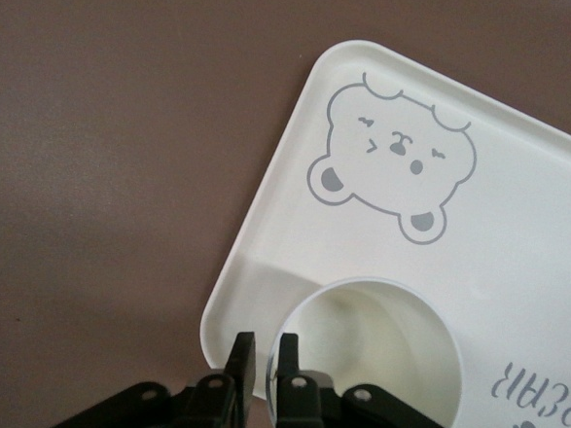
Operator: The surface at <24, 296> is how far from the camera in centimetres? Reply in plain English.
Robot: 21.1 centimetres from the camera.
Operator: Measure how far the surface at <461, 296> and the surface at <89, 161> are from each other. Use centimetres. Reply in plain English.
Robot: Around 24.0 centimetres, point to point.
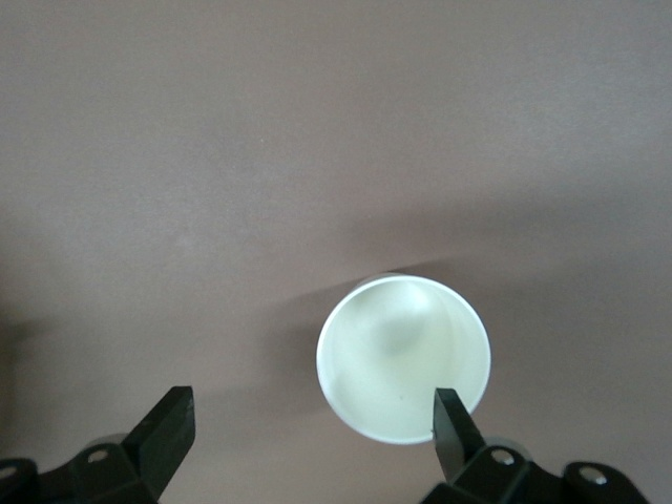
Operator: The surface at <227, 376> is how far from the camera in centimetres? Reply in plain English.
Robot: 26.9 centimetres from the camera.
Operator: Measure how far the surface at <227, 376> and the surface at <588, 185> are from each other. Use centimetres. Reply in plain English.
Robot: Around 26.1 centimetres, point to point.
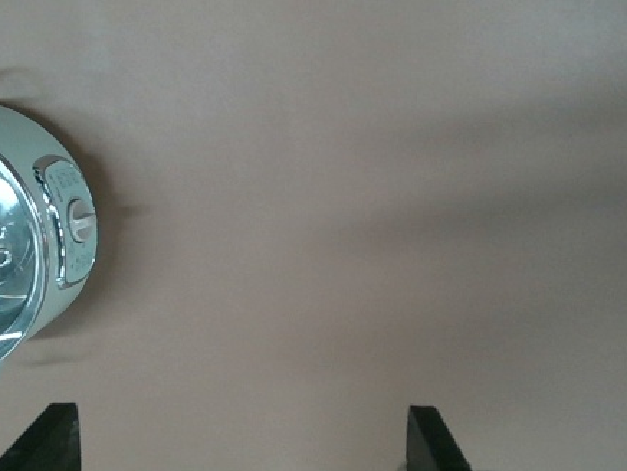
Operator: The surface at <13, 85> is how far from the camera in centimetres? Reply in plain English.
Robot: 55.4 centimetres from the camera.
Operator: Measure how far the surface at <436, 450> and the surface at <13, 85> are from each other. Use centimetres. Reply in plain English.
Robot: Around 58.1 centimetres, point to point.
